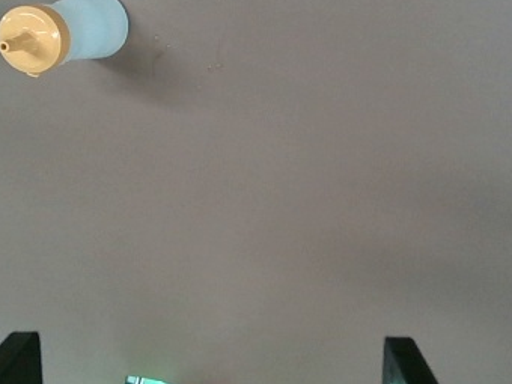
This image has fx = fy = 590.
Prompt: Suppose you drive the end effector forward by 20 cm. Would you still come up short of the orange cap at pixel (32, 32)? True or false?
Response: true

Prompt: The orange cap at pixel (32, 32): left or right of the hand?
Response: left

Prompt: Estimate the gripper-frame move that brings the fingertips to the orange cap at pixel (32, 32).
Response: left by 15.9 cm, then up by 10.7 cm, then forward by 30.3 cm

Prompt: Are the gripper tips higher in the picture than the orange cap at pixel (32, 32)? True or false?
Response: false

